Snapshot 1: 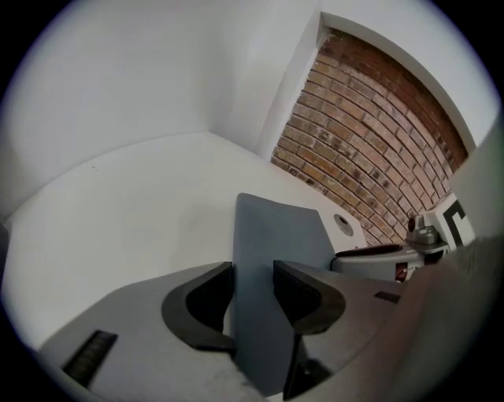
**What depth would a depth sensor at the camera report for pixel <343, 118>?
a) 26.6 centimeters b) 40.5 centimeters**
b

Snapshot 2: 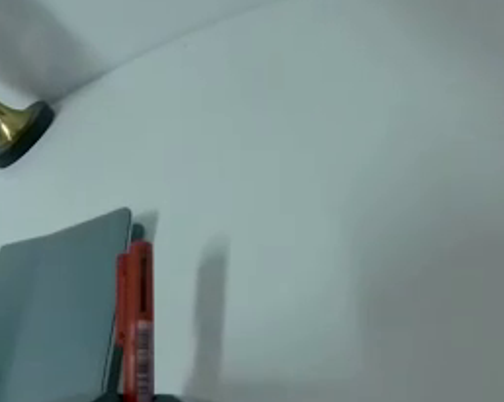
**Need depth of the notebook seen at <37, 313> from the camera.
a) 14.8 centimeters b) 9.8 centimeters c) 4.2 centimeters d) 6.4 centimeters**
a

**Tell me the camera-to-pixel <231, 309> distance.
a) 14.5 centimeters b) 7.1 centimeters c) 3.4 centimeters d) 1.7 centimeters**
a

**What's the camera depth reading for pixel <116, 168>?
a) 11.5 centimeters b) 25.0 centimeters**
b

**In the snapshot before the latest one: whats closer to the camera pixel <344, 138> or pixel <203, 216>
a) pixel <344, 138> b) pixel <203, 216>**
b

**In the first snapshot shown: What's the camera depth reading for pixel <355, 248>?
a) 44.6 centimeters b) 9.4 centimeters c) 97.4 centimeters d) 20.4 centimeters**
d

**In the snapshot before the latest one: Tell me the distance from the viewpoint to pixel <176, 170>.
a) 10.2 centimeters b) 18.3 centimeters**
b

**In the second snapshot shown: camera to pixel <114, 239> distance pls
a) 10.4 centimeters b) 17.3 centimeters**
b

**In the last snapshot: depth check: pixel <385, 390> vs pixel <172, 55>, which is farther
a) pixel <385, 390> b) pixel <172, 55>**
b

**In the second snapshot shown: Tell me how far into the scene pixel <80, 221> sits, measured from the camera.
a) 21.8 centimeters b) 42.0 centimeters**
a

